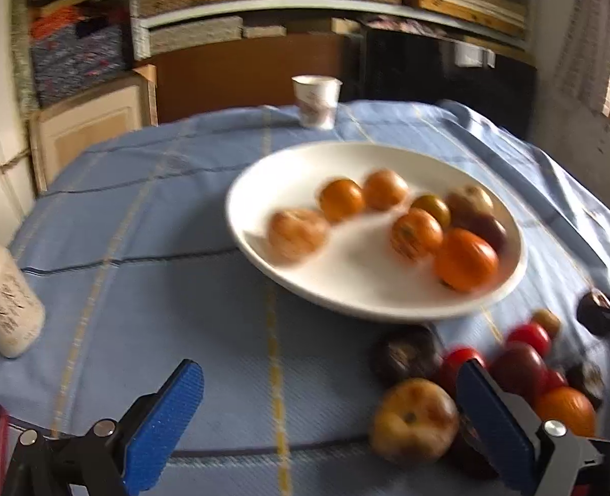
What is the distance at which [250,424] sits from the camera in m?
0.151

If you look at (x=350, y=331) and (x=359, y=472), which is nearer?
(x=359, y=472)

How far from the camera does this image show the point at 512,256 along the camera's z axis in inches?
8.24

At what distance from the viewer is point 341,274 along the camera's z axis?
227mm

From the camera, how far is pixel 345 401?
0.160 m

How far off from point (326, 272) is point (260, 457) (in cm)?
13.6

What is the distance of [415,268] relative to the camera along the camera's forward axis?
0.233 meters

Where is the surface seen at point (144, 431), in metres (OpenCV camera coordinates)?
(-0.043, 0.046, 0.063)

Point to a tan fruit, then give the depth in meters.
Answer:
(413, 422), 0.123 meters

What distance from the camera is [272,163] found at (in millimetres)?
311

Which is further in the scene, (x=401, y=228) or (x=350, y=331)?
(x=401, y=228)

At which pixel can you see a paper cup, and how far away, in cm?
(316, 101), 46.7 cm

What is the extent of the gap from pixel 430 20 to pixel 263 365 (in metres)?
1.567

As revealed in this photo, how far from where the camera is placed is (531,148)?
18.17 inches

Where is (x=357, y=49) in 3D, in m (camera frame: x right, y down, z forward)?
(0.202, -0.848, 1.122)

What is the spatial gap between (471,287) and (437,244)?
0.136ft

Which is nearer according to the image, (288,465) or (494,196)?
(288,465)

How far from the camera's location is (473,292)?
7.63 inches

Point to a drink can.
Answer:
[0, 297]

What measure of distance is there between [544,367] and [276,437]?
158mm
